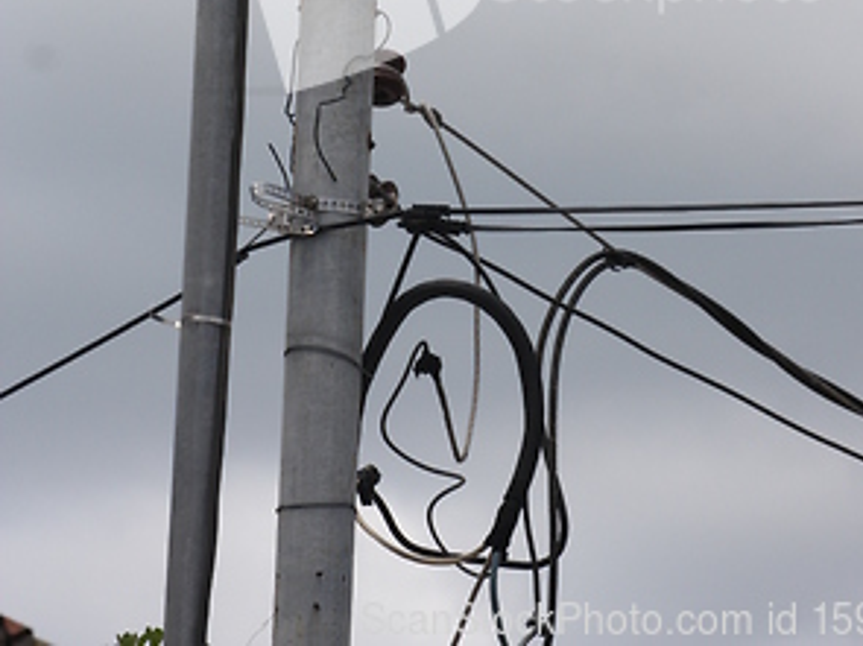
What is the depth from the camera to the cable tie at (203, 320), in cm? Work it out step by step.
Opposite edges: (174, 323), (231, 322)
Physical size across the view ≈ 14.7 cm
Size in pixels = √((231 − 174)² + (323 − 322)²) = 57 px
Focal length ≈ 4660 px
Distance = focal length × physical size / size in pixels = 4660 × 14.7 / 57 = 1201.8 cm
